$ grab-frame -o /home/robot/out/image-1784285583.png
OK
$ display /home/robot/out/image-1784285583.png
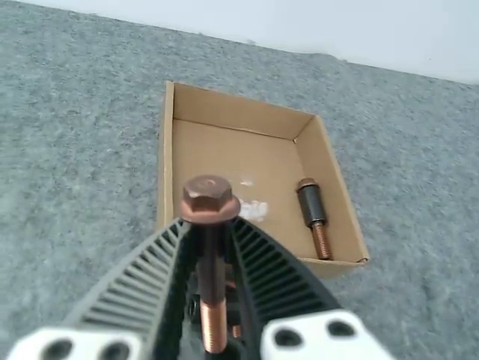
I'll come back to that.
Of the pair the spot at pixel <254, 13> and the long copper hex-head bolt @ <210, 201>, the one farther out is the spot at pixel <254, 13>.
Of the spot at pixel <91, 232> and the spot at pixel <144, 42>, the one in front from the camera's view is the spot at pixel <91, 232>.
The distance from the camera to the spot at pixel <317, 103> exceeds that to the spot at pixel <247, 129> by 3.6 inches.
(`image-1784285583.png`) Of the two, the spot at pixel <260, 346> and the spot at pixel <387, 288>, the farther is the spot at pixel <387, 288>.
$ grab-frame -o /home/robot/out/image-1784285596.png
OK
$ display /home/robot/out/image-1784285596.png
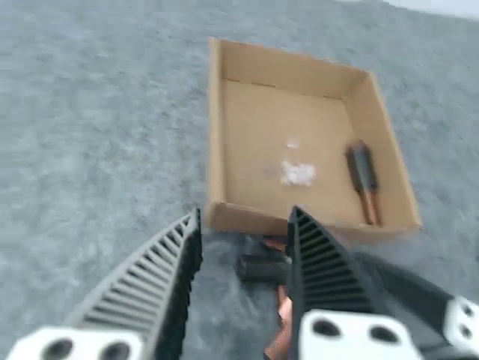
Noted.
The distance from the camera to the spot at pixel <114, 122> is 10.1 inches.
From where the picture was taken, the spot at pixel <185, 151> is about 10.1 inches away.
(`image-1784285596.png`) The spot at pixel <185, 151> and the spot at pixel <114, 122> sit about 2.3 inches from each other.
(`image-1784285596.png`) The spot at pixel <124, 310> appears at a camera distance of 3.3 inches.
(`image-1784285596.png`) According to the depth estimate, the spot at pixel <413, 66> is 16.4 inches from the camera.
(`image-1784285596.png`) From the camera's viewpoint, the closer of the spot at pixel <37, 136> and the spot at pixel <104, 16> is the spot at pixel <37, 136>.
